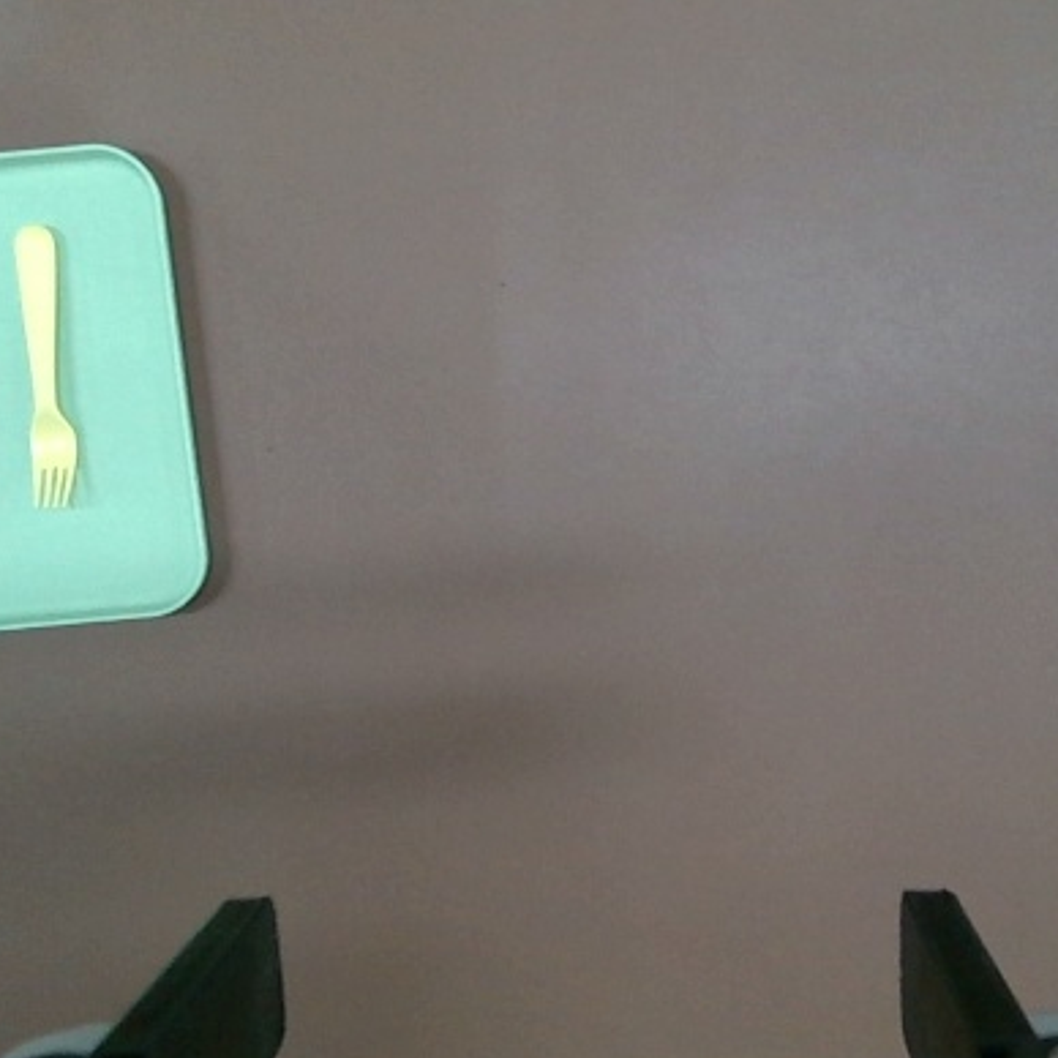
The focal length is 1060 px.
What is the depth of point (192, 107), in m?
0.585
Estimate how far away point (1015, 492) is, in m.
0.604
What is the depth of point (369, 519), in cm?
60.6
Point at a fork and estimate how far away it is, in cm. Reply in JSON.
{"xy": [39, 274], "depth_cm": 58.9}
